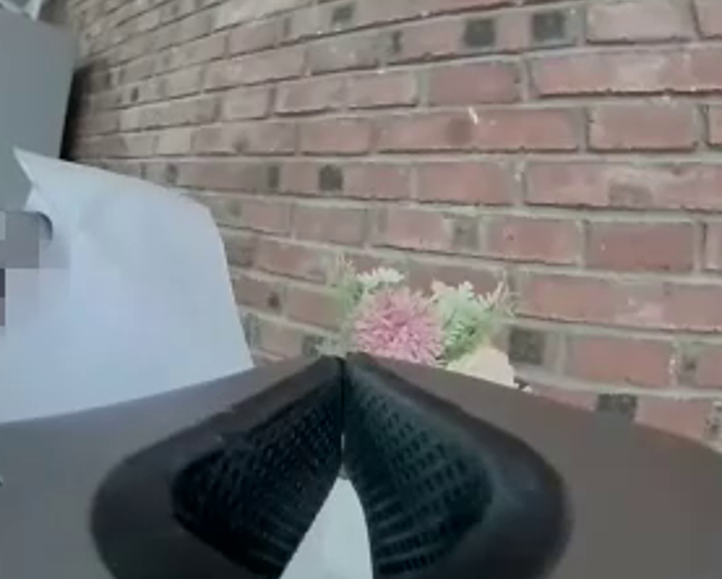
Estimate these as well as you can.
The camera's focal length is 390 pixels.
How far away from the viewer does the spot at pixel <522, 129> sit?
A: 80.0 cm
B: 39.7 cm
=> B: 39.7 cm
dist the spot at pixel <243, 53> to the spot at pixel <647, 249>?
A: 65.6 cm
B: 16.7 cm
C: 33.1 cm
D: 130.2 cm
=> A: 65.6 cm
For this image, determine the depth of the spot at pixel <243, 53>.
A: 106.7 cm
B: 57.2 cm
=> B: 57.2 cm
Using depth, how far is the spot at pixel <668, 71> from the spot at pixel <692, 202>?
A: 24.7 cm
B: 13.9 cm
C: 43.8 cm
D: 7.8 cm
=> B: 13.9 cm
